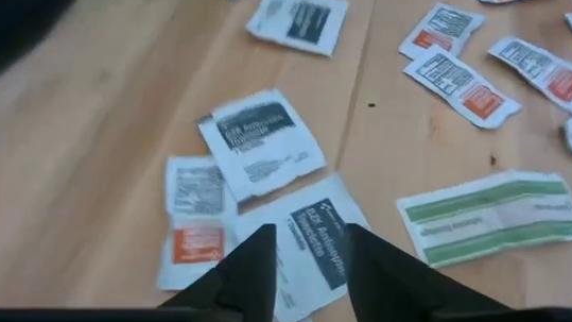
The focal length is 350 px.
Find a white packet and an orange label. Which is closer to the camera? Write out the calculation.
White packet: at (437, 68), depth ~ 20.3 cm
Orange label: at (198, 241), depth ~ 15.1 cm
Depths: 15.1 < 20.3
Closer: orange label
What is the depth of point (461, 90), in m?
0.195
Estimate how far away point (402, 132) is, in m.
0.182
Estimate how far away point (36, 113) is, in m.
0.183
